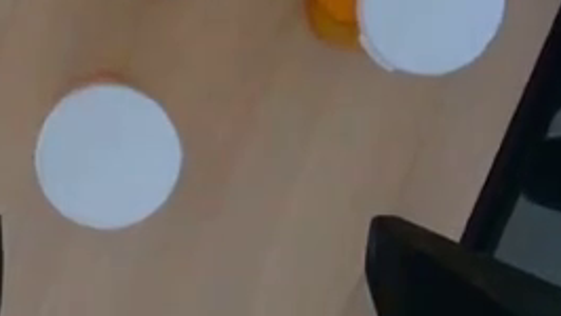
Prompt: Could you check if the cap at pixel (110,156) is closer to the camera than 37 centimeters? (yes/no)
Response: Yes

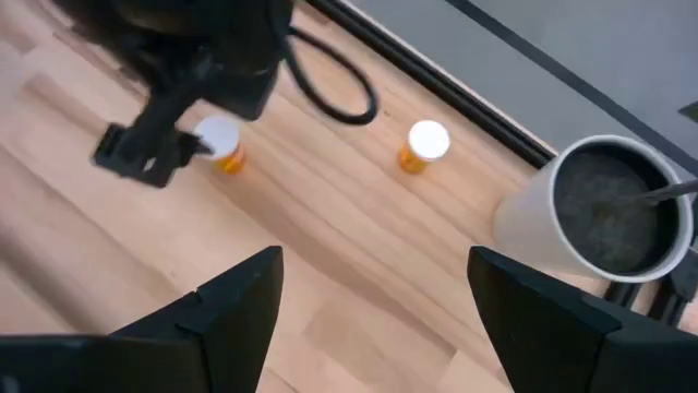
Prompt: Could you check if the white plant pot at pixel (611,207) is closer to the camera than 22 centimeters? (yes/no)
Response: No

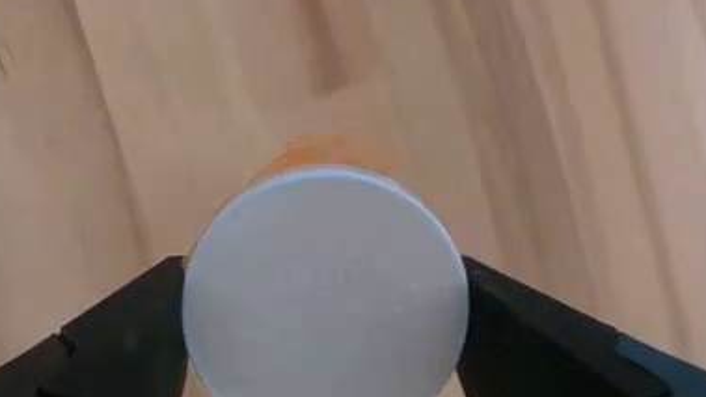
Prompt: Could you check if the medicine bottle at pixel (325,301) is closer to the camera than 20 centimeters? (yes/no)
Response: Yes

